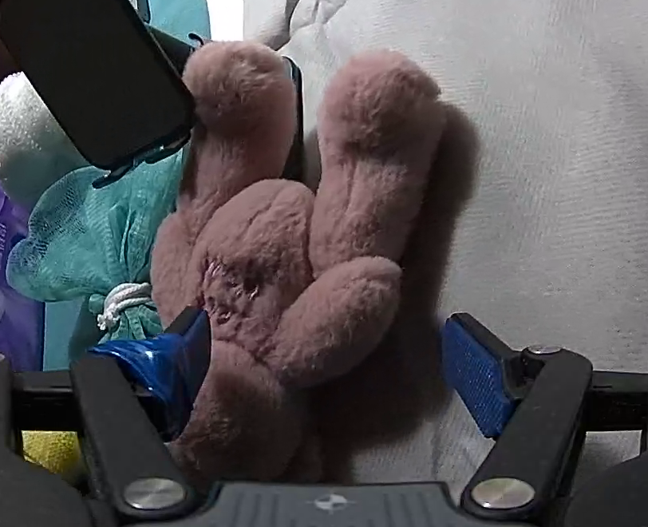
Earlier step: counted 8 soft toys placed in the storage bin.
Which is the more faraway one, the pink plush rabbit @ (273, 263) or the spot at pixel (310, 61)?
Answer:
the spot at pixel (310, 61)
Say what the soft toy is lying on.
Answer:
The soft toy is lying on a pale, textured cloth surface.
Estimate the distance between the camera and the spot at pixel (165, 97). Report lengths in m. Roughly is fine.
Answer:
0.20 metres
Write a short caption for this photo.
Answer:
Gripper reaching toward a pink plush toy
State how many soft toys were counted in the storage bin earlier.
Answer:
8 soft toys were counted in the storage bin.
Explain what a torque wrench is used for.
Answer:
A torque wrench is used to tighten a bolt or nut to a specific torque.
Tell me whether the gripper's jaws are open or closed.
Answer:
The gripper's jaws are open.
